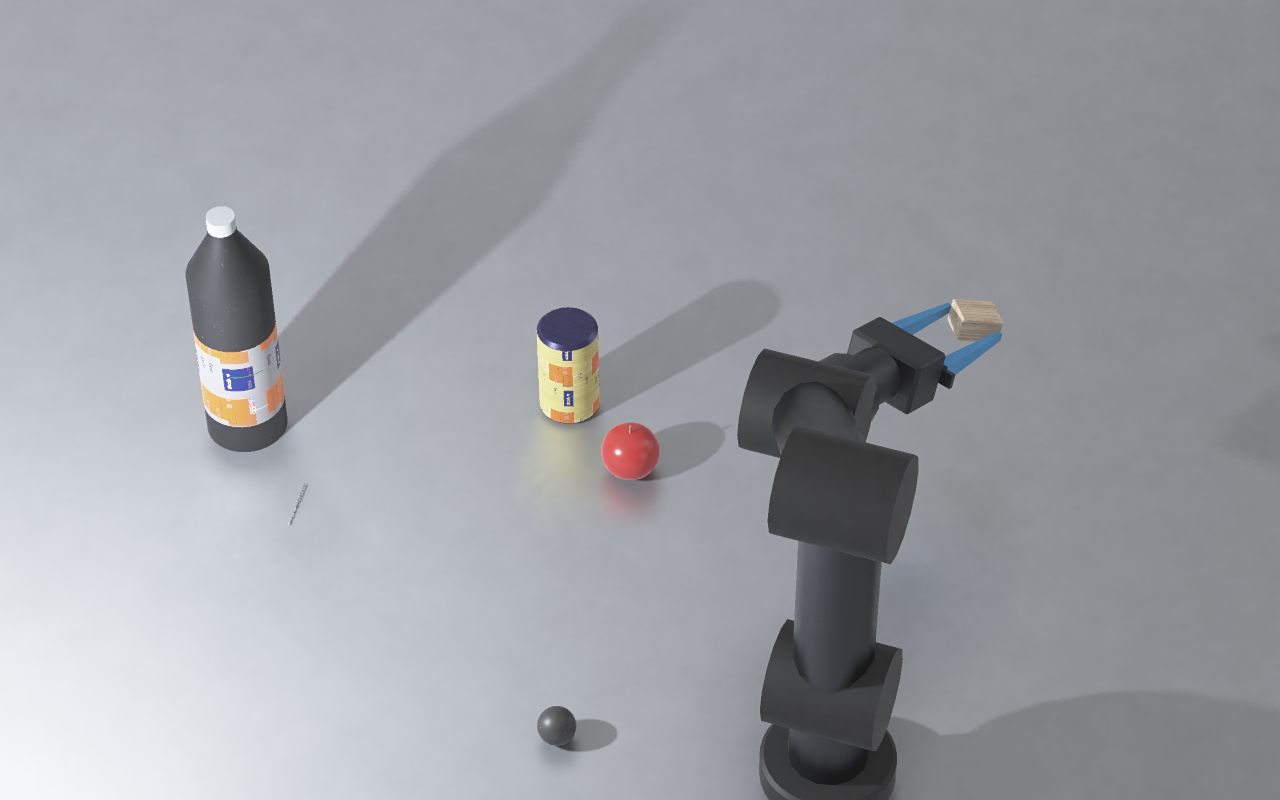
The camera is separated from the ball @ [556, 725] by 3.49 m.
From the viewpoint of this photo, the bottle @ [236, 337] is 3.67 m away.
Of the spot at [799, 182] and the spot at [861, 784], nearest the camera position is the spot at [861, 784].
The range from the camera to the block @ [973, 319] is 3.68 m.
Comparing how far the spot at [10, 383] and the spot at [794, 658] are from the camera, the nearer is the spot at [794, 658].
